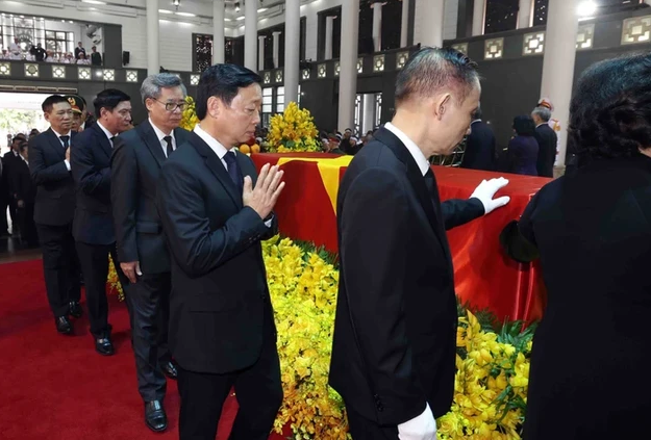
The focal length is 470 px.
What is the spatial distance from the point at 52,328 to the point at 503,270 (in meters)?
3.22

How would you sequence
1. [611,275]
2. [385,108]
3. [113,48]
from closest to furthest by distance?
[611,275], [385,108], [113,48]

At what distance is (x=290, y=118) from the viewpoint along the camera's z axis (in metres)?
4.63

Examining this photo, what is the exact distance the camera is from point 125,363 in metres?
3.02

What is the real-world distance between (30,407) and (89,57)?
1975 cm

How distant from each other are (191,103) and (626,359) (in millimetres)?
4177

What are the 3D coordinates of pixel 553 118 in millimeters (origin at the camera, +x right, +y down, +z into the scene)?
(3587, -1615, 7533)

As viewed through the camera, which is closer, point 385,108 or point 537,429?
point 537,429

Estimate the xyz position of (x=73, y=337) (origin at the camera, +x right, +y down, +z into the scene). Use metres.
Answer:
(-1.81, 0.84, 3.36)

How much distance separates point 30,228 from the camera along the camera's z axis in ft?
19.6

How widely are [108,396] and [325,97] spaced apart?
532 inches

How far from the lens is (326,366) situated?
2.26 metres

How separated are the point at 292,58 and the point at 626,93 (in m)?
13.0

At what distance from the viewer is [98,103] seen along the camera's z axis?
2789mm

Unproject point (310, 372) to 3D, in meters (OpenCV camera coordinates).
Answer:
(-0.07, 0.73, 2.27)

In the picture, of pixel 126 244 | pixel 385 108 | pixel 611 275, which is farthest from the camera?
pixel 385 108

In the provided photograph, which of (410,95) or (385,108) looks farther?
(385,108)

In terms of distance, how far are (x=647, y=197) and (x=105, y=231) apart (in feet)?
9.17

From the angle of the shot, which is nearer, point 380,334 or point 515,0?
point 380,334

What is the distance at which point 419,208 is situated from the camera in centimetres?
107

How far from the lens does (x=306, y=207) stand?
3.22 metres

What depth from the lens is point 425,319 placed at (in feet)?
3.70

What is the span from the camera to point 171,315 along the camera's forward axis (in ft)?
5.15
